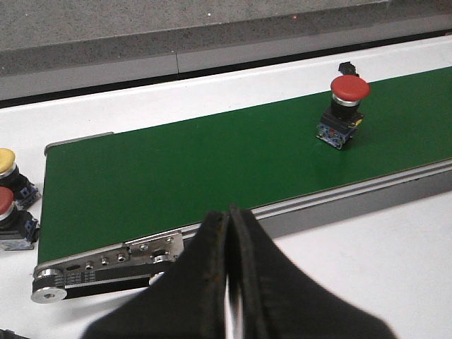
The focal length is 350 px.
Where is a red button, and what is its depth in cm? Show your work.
Position in the image: (349, 87)
Endpoints: (331, 88), (369, 88)
Apparent span = 369 - 331 = 38 px
Actual span ~ 3.7 cm
Distance from the camera = focal length * actual span / apparent span = 350 * 3.7 / 38 = 34.1 cm
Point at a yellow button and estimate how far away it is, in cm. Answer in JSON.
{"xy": [7, 155], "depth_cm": 39.5}
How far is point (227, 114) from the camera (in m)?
0.445
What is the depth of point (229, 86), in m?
0.600
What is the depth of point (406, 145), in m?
0.411
